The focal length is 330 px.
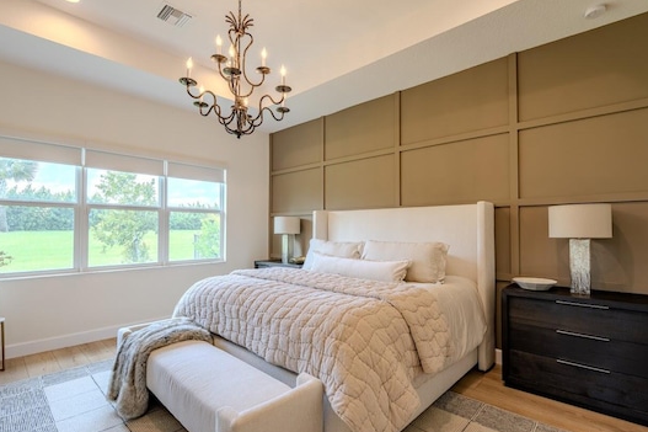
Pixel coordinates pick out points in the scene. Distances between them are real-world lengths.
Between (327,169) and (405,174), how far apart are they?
3.97 ft

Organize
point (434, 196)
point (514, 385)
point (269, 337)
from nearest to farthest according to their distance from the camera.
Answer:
point (269, 337)
point (514, 385)
point (434, 196)

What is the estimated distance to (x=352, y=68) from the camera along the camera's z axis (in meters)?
3.35

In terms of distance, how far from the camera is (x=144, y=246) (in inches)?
158

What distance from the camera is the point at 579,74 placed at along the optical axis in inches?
107

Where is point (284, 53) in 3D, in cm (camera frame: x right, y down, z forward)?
(-42, -172, 352)

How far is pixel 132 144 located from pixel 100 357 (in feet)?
7.66

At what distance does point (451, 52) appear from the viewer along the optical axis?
9.81 ft

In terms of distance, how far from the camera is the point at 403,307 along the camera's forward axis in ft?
6.47

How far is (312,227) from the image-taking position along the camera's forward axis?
4.61 meters

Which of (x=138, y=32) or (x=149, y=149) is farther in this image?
(x=149, y=149)

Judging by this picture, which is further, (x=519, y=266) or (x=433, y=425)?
(x=519, y=266)

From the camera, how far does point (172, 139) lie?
4224 millimetres

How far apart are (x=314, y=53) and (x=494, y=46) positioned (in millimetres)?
1739

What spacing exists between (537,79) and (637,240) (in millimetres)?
1505

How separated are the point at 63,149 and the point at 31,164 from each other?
1.02 feet

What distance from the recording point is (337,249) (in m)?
3.54

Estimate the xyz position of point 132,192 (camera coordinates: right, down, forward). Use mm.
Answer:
(-2309, -278, 3924)

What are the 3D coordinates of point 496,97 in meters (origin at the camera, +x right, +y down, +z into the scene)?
(1.61, -1.10, 3.11)

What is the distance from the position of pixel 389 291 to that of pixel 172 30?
10.1 ft

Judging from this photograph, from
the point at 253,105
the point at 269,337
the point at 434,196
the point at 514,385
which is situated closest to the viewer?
the point at 269,337

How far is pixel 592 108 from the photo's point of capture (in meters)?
2.64

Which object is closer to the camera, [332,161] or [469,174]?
[469,174]
